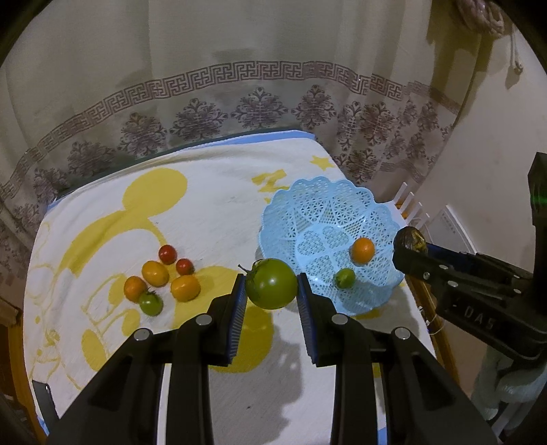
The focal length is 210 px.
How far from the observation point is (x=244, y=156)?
0.418m

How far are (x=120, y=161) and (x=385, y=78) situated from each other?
2.369ft

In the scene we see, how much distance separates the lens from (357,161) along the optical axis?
617 mm

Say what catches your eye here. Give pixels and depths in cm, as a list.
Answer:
- blue lattice basket [308, 187]: 32.7 cm
- large green tomato [272, 291]: 10.9 cm
- small green fruit [344, 278]: 26.6 cm
- patterned curtain [239, 113]: 47.6 cm
- orange fruit [362, 251]: 28.4 cm

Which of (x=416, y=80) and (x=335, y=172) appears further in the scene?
(x=416, y=80)

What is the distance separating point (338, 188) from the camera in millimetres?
331

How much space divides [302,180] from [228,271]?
0.176m

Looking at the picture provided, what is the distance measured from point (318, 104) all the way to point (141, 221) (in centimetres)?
52.2

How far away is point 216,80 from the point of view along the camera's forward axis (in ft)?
1.230

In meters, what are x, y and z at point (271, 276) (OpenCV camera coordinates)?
(0.000, 0.027, 0.111)

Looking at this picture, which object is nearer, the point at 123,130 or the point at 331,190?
the point at 331,190

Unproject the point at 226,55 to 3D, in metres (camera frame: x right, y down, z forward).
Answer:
(-0.096, -0.361, 0.334)

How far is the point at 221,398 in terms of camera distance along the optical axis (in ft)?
0.642

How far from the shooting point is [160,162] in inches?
16.48

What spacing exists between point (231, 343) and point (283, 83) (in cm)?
52.0

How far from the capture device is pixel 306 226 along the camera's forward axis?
333 mm

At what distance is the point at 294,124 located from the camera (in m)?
0.531

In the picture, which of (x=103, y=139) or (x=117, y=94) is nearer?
(x=117, y=94)
